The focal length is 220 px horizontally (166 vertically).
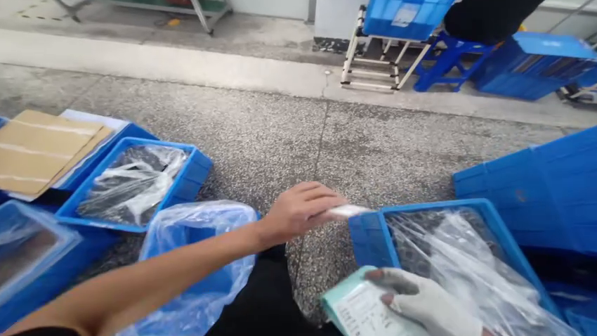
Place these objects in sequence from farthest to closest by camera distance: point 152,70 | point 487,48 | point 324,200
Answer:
point 152,70, point 487,48, point 324,200

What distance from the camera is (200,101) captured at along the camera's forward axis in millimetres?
1682

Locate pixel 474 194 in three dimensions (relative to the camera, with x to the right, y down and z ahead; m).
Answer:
(1.054, 0.207, 1.306)

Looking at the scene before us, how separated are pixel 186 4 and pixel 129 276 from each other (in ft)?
9.730

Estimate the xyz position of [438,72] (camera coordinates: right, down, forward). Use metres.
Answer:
(1.229, -1.097, 1.670)

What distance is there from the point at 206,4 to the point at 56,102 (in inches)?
70.36

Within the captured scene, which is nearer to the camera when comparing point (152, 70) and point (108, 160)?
point (108, 160)

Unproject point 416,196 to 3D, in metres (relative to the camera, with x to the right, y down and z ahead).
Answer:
(0.771, 0.239, 1.448)

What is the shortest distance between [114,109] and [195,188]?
121.6cm

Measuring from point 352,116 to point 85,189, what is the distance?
1679 mm

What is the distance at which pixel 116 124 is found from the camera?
4.263 ft

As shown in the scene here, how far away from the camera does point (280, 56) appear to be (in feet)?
6.370

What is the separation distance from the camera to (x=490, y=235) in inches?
32.20

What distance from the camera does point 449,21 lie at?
1255 mm

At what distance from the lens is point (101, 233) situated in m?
1.213

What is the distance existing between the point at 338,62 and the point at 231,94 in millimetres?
1128

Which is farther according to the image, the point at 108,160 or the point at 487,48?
the point at 487,48

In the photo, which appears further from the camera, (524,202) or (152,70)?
(152,70)

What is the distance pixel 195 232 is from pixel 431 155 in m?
1.704

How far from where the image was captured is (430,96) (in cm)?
176.1

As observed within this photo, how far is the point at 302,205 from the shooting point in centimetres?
31.8

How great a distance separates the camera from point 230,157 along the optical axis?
150.4cm

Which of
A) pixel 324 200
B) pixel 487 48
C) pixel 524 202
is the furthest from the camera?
pixel 487 48
